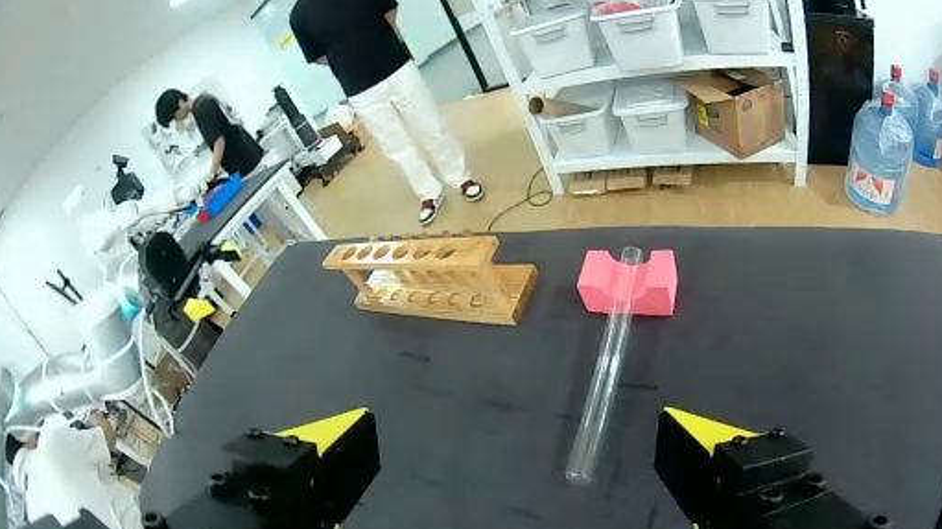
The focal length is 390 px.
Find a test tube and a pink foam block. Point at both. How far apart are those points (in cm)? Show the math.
Test tube: pixel (590, 437), depth ≈ 26.2 cm
Pink foam block: pixel (655, 277), depth ≈ 30.2 cm
Gap in the image plane ≈ 12.9 cm
Depth gap = 30.2 - 26.2 = 4.0 cm
Total distance = sqrt(gap in the image plane^2 + depth gap^2) = sqrt(12.9^2 + 4.0^2) = 13.5 cm
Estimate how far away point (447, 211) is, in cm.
216.9
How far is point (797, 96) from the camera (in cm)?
105.8
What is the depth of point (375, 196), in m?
2.737
